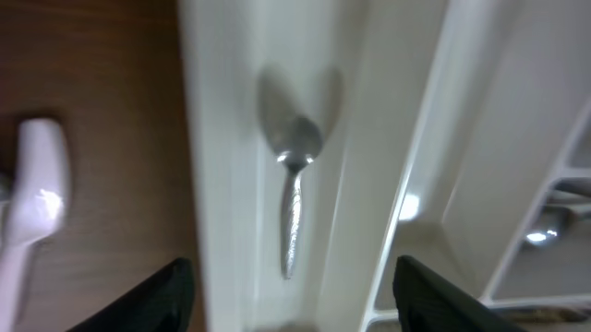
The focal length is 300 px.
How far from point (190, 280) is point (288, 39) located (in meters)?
0.119

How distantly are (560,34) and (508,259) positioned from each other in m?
0.127

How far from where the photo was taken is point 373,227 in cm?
21.6

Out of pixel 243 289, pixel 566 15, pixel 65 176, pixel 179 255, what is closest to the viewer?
pixel 566 15

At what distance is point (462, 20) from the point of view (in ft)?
0.523

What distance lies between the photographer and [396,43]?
0.160 meters

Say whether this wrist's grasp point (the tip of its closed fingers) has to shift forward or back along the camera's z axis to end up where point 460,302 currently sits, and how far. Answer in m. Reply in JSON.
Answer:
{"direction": "back", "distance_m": 0.031}

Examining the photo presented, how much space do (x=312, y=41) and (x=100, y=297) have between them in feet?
0.714

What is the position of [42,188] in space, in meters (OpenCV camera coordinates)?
(-0.139, 0.012, 0.162)

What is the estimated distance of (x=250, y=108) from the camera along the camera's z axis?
0.163 metres

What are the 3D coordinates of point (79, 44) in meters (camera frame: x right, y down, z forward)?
(-0.100, -0.057, 0.138)

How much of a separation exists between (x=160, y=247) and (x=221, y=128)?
0.304 feet

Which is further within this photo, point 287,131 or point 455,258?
point 455,258

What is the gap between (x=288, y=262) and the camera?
0.219m

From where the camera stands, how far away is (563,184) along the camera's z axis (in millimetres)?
216

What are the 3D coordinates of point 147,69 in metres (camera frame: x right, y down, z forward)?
(-0.073, -0.048, 0.147)

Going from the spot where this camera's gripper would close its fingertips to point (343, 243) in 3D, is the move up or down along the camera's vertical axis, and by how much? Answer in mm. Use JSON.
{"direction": "down", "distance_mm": 22}

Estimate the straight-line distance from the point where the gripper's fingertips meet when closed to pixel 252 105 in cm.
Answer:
9.7

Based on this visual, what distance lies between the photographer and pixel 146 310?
6.7cm

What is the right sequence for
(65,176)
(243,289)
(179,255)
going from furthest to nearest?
(243,289) → (179,255) → (65,176)

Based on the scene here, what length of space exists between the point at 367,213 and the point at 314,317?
0.109 m

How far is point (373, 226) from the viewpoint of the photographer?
21.5 centimetres

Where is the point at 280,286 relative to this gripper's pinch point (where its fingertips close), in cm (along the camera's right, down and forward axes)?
(-1.1, 5.8, 13.3)

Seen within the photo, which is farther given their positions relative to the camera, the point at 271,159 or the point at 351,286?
the point at 351,286

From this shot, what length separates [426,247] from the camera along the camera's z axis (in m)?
0.231

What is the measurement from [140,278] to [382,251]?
6.72 inches
